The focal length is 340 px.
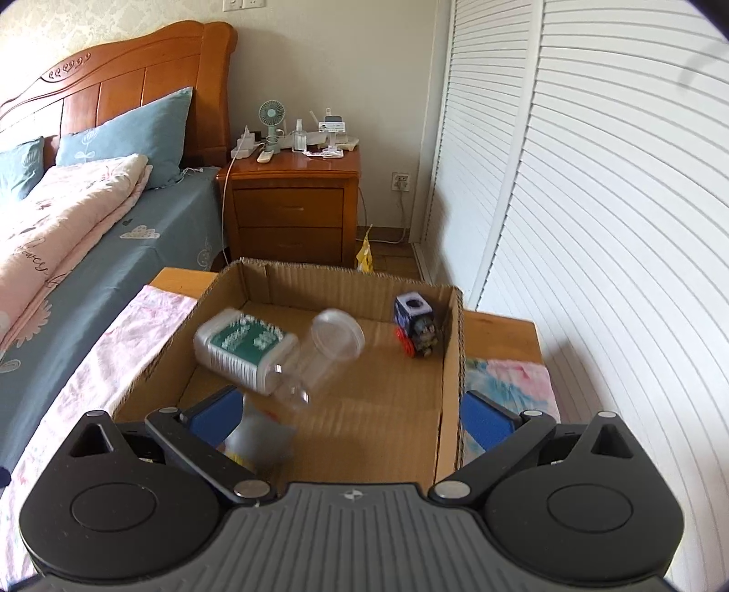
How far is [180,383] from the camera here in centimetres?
29.2

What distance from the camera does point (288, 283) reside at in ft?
1.250

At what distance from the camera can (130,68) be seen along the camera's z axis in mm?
886

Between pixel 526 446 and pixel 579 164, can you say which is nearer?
pixel 526 446

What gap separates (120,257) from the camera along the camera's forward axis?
675 millimetres

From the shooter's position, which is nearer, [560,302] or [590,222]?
[590,222]

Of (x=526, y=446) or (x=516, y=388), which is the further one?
(x=516, y=388)

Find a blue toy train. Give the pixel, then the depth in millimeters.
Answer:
[417, 326], 325 millimeters

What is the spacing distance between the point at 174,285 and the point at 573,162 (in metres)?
0.636

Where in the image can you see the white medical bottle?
(241, 345)

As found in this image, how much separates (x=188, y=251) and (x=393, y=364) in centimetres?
81.2

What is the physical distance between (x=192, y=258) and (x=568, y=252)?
3.145 feet

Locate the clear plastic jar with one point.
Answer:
(318, 353)

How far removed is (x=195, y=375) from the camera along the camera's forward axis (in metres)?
0.312

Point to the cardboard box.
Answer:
(449, 364)

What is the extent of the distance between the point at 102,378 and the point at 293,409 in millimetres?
248

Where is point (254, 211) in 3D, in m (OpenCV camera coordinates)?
(-0.340, -0.348, 1.102)

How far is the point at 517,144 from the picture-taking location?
1.867 feet

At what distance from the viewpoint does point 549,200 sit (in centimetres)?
48.8

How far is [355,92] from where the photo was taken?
1.173 m

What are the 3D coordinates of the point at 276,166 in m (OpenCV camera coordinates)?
(-0.251, -0.482, 1.032)
